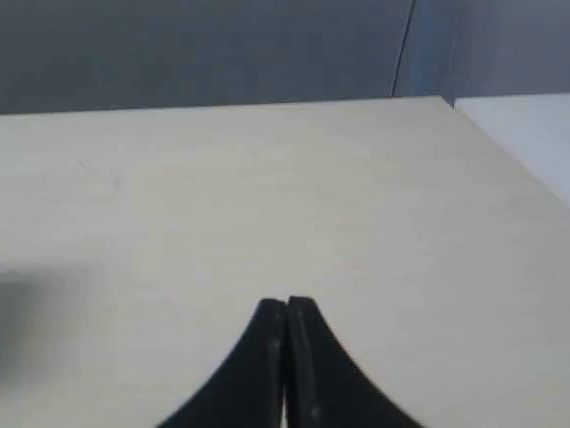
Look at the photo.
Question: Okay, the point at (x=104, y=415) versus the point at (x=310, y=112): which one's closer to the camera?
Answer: The point at (x=104, y=415)

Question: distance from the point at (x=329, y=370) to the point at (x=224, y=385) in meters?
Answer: Approx. 0.018 m

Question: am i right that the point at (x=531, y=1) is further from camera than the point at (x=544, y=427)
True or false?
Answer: True

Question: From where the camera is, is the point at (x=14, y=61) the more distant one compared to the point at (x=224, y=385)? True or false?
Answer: True

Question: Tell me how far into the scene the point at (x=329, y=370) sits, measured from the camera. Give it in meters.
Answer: Approx. 0.084 m

